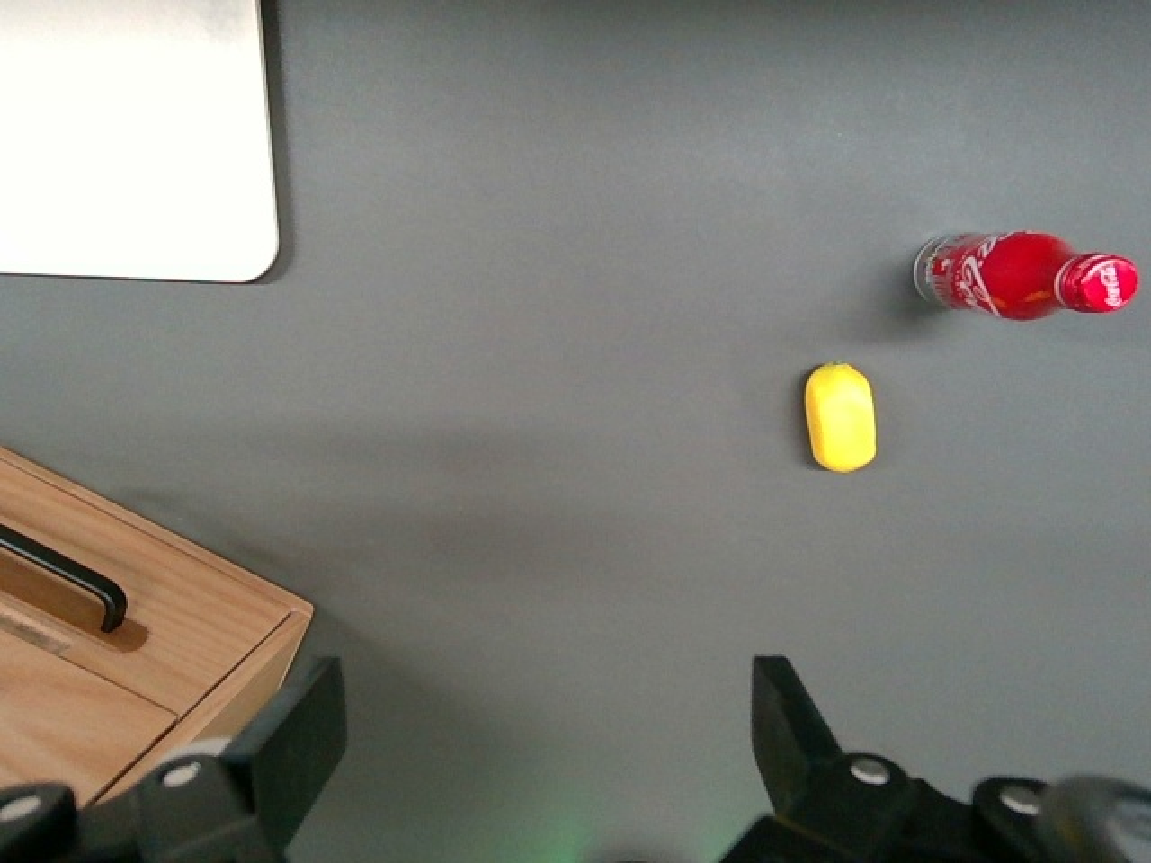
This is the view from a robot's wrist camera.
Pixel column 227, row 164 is zero centimetres above the table.
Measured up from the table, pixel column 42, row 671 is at sixteen centimetres.
